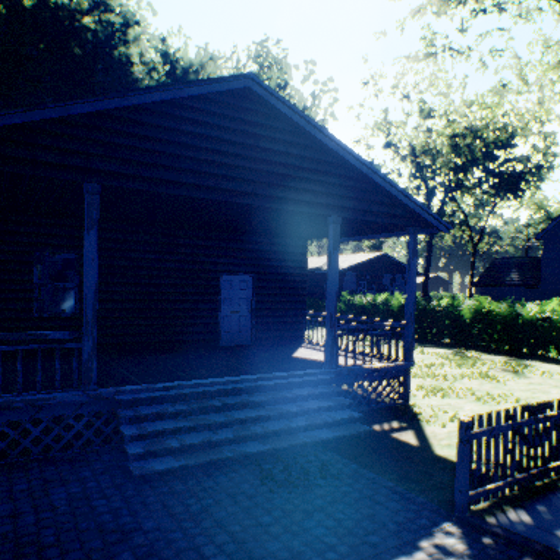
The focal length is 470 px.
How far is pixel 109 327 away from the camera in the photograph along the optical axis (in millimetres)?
12827

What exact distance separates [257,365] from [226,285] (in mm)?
4037

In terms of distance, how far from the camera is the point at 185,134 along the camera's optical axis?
8.69 metres

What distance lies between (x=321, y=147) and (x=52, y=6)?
35.3 m

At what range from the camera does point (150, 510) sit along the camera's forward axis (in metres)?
5.94

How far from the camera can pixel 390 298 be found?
29.3 m

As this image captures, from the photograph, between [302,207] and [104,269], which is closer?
[302,207]

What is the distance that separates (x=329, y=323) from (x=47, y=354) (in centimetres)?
720

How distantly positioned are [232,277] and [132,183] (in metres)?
6.68

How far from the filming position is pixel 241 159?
9.25m

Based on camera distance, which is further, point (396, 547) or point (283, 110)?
point (283, 110)

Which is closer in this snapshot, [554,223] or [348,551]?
[348,551]

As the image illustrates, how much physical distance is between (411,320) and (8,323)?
9863mm

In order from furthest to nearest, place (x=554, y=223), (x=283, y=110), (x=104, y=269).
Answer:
1. (x=554, y=223)
2. (x=104, y=269)
3. (x=283, y=110)

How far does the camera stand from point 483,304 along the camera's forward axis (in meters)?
23.2

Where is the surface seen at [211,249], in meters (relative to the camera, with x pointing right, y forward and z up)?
(-2.01, 14.30, 0.87)

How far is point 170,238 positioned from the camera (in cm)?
1367

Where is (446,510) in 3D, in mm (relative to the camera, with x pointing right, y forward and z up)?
(2215, 5975, -3069)

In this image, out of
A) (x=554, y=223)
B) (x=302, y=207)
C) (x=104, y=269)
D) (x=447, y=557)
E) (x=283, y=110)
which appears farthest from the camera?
(x=554, y=223)

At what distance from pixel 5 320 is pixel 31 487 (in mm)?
6223

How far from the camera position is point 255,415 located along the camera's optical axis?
8.34 m

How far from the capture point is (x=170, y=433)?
8644mm

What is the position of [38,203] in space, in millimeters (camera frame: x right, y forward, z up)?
(-5003, 10172, 1580)
